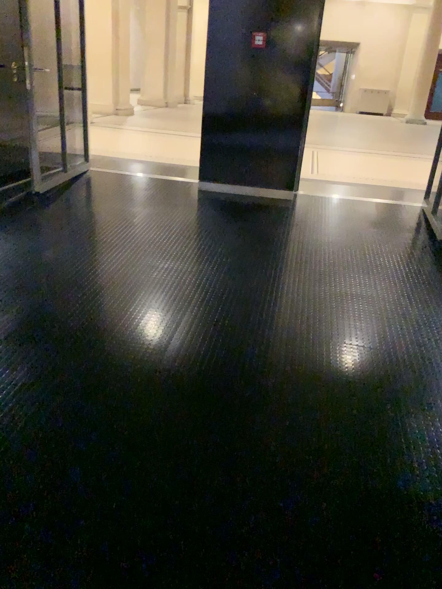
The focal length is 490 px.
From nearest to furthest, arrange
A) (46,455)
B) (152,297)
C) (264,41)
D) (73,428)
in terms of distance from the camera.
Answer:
(46,455)
(73,428)
(152,297)
(264,41)

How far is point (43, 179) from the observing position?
464 centimetres

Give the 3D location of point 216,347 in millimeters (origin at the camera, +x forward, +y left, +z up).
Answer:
(2617, 20, -317)

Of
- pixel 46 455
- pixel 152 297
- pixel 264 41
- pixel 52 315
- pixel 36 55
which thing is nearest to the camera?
pixel 46 455

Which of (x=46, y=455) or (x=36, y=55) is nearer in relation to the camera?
(x=46, y=455)

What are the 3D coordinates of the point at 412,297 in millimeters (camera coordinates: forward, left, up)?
(3250, -1274, -58)

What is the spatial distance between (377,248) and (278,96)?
1845 mm

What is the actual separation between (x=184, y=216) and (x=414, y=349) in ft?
7.97

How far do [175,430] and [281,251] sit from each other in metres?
2.12

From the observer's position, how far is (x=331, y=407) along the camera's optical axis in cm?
221

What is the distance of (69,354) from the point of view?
2.45 m

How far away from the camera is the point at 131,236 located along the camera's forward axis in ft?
12.8

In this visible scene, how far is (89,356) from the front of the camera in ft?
8.05

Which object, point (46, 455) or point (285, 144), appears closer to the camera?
point (46, 455)

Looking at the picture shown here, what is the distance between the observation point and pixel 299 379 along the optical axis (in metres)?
2.40

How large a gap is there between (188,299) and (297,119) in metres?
2.63

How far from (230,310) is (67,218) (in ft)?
6.50

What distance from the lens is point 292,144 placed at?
4859 millimetres

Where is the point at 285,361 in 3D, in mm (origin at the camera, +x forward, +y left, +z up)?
(2533, -338, -379)

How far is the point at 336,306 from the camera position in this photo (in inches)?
122

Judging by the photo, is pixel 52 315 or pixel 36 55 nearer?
pixel 52 315

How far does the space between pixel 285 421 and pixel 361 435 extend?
0.32 meters

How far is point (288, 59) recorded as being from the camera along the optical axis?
462 centimetres
